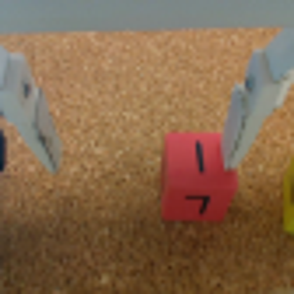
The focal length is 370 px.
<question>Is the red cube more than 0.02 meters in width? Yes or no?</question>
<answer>yes</answer>
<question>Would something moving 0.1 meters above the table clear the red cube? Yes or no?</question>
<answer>yes</answer>
